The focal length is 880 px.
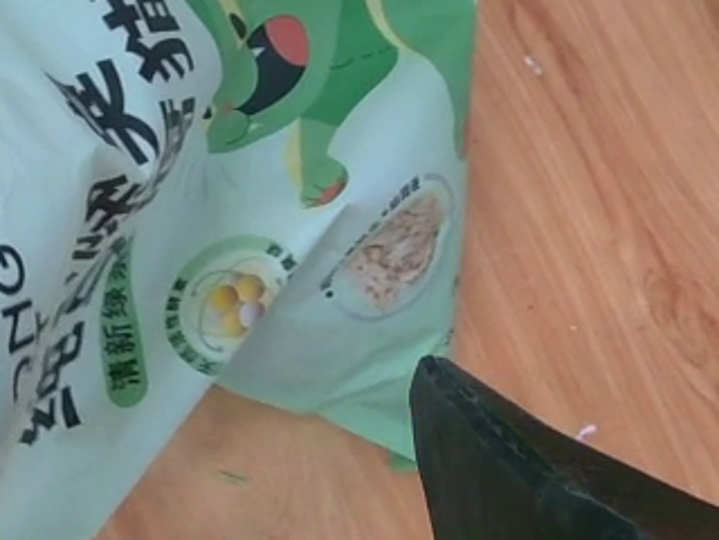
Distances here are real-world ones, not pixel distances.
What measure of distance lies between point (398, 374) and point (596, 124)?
0.147 m

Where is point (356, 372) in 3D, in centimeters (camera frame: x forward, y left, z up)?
(29.5, 0.2, -3.4)

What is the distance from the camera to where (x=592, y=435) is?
373 mm

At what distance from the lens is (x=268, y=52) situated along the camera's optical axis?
0.245m

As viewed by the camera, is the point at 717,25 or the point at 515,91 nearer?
the point at 515,91

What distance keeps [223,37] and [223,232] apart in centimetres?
5.0

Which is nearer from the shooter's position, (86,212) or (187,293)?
(86,212)

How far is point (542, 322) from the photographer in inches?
14.50

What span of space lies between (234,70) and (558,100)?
0.180 m

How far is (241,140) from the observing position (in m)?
0.236

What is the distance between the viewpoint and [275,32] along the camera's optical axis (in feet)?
0.803

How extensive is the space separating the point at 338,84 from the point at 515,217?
13.3 cm

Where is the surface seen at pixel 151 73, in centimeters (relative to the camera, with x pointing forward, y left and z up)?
(16.7, 4.1, 3.9)

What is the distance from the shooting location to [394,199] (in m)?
0.247

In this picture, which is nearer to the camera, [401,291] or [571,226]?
[401,291]

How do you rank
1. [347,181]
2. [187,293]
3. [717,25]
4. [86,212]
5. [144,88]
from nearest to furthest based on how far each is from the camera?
[86,212] → [144,88] → [187,293] → [347,181] → [717,25]

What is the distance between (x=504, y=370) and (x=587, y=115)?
0.111m

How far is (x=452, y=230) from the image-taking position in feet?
0.938

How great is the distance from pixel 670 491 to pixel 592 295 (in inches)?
11.23

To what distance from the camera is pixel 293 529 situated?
0.335 m

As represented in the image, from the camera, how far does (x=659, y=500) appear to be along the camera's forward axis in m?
0.092

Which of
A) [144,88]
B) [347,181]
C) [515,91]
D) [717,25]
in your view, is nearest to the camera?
[144,88]

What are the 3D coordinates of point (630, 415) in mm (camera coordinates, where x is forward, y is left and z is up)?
(378, -110, -60)
